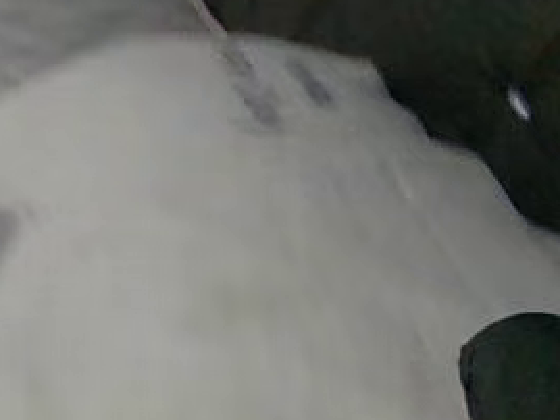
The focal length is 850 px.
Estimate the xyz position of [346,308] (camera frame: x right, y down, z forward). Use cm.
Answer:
(2.5, 3.8, 33.1)

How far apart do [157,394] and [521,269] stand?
0.163 meters

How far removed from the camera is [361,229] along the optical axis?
376 millimetres

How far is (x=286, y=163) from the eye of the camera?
0.420 meters

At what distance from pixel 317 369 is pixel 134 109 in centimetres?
23.7

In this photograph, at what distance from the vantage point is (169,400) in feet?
0.996

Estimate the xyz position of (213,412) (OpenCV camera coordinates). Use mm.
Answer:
(-23, 72, 295)

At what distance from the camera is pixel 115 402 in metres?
0.309

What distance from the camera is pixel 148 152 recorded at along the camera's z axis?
0.443m

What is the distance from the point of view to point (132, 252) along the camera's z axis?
37.6cm

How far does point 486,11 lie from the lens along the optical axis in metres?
0.553

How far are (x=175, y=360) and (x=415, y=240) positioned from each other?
0.119 m

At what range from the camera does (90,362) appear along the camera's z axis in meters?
0.330

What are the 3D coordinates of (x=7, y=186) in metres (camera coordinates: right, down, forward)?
(-0.157, -0.014, 0.475)

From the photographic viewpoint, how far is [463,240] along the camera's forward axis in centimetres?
38.2

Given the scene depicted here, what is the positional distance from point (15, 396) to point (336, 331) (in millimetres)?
134

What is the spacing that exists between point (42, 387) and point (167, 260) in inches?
3.04
